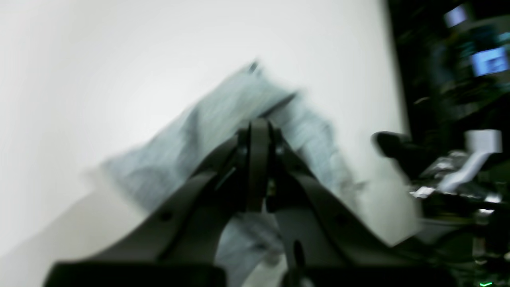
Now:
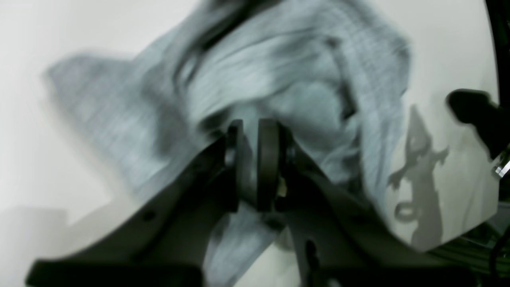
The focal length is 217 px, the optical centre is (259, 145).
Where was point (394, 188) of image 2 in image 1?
hidden
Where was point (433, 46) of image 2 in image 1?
[361, 103]
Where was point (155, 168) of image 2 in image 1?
hidden
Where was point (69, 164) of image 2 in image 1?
[119, 208]
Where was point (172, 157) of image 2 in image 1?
hidden
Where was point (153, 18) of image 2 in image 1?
[179, 97]
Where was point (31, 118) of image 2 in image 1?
[93, 175]
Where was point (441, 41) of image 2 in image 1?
[366, 99]
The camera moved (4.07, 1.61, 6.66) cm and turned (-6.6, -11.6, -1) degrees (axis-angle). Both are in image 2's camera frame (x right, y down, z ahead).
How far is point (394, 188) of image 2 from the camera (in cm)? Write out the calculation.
In image 1: hidden, so can't triangulate
Depth by eye ≈ 27.7 cm
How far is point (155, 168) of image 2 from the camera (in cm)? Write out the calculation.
In image 1: hidden, so can't triangulate
Depth by eye ≈ 13.7 cm
